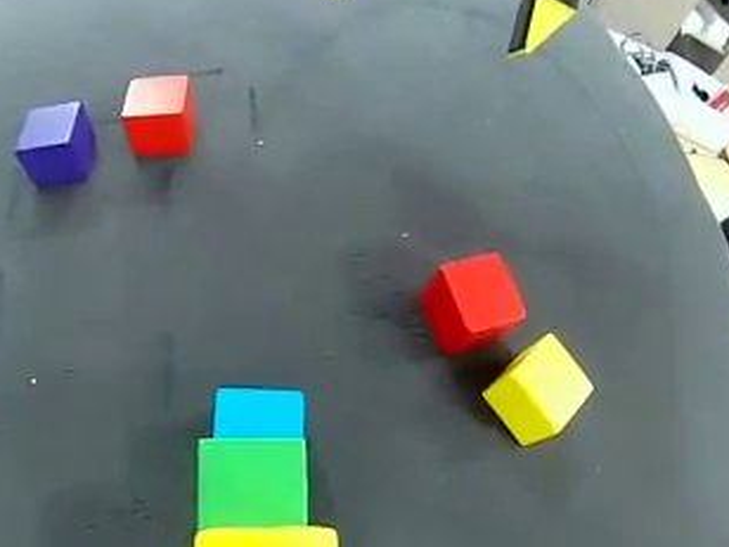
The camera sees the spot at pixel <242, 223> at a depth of 22.9 centimetres.
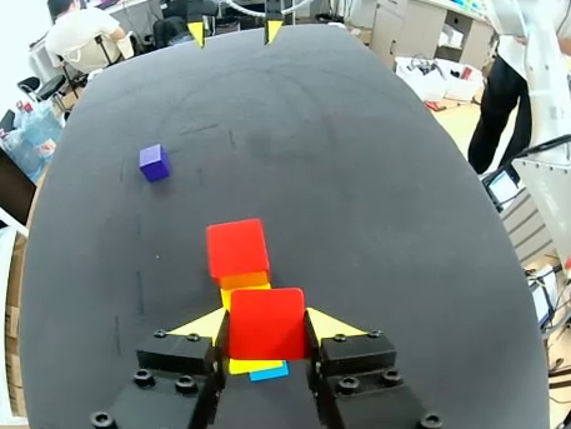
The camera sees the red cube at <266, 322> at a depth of 10.0 centimetres.
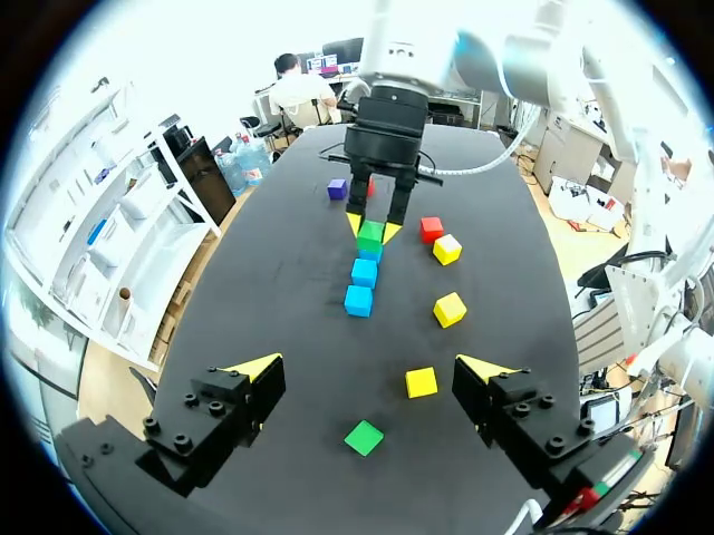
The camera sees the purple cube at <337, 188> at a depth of 44.3 centimetres.
